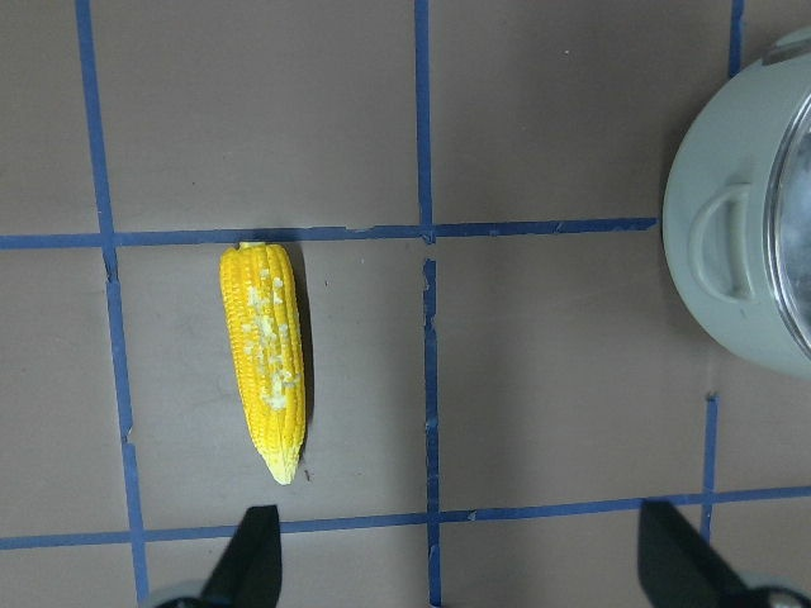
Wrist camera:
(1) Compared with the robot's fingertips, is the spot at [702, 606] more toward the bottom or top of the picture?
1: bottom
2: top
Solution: 1: bottom
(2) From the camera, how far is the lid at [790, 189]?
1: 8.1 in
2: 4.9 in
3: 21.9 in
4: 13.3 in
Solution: 4: 13.3 in
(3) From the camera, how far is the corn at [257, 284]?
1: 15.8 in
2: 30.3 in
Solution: 1: 15.8 in
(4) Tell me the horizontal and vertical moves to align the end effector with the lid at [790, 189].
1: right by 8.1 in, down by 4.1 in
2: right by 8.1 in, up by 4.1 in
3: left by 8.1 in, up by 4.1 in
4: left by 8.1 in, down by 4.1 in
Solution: 2: right by 8.1 in, up by 4.1 in
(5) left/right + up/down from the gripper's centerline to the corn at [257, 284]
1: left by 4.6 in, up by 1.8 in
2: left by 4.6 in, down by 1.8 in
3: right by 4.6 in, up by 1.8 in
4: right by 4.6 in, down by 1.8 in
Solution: 1: left by 4.6 in, up by 1.8 in
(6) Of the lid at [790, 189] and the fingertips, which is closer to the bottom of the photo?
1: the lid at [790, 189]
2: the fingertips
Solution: 2: the fingertips
